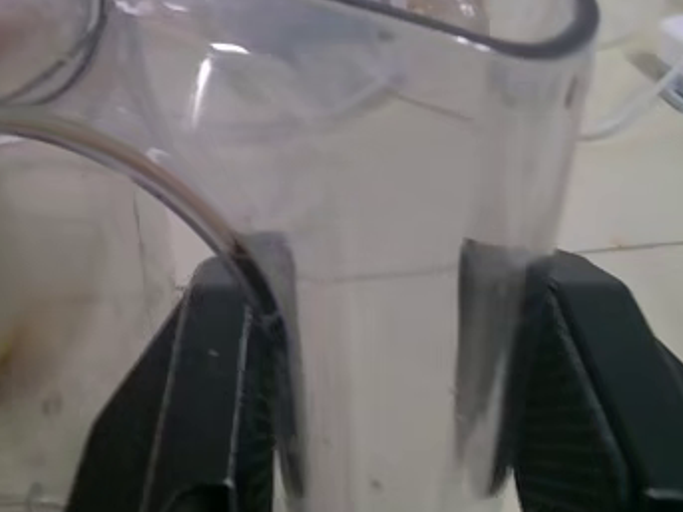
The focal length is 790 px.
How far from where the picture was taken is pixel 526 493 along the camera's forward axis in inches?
3.35

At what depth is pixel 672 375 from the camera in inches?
2.83

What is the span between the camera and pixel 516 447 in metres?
0.088

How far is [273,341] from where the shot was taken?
75 mm

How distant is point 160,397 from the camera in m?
0.066

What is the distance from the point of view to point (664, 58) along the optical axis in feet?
1.276

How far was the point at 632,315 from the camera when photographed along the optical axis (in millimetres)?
78

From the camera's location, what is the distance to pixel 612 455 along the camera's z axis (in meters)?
0.066
